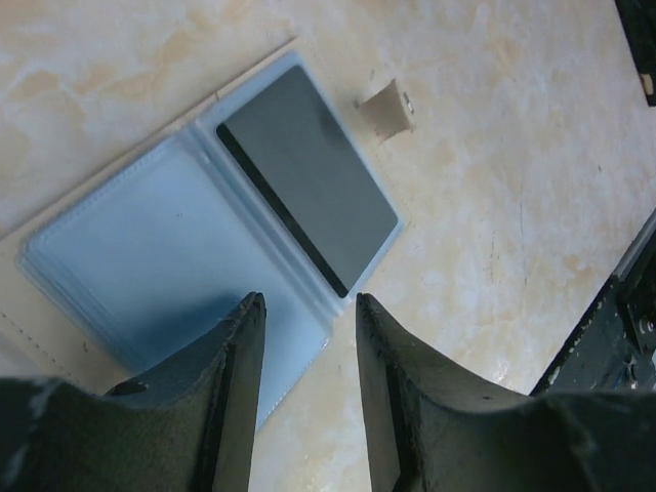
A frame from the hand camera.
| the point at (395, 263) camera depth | 221 mm |
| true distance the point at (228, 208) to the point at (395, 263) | 96 mm |
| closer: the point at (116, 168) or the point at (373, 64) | the point at (116, 168) |
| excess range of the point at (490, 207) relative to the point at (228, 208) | 121 mm |
